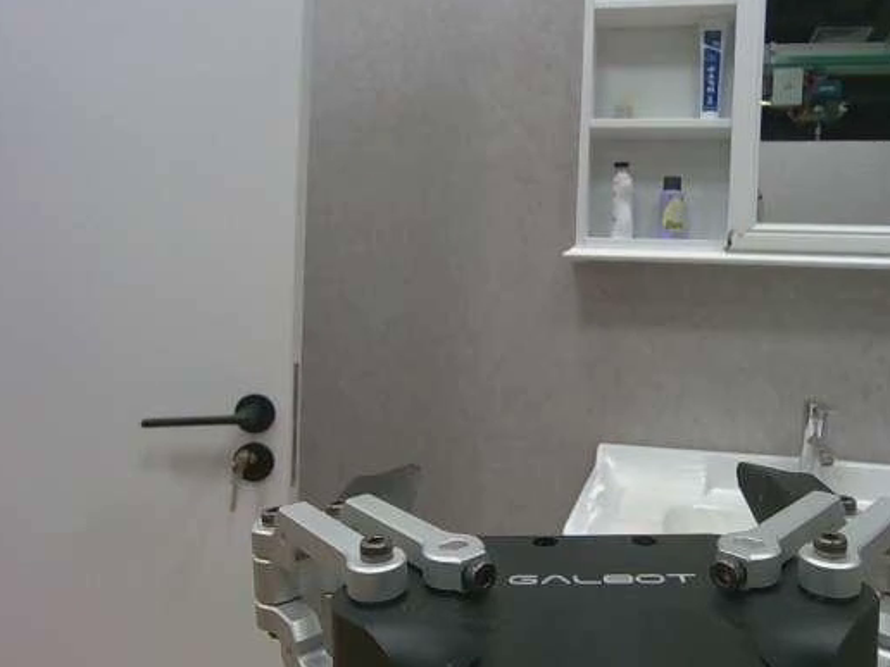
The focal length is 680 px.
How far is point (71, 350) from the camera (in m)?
0.883
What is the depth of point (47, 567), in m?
0.899
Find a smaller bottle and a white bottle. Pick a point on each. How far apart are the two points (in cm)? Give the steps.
Smaller bottle: at (673, 204), depth ≈ 125.3 cm
White bottle: at (623, 183), depth ≈ 127.0 cm
Offset in the image plane ≈ 10.0 cm
Depth offset = 127.0 − 125.3 = 1.7 cm
Total distance = √(offset in the image plane² + depth offset²) = √(10.0² + 1.7²) = 10.1 cm
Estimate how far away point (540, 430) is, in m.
1.394
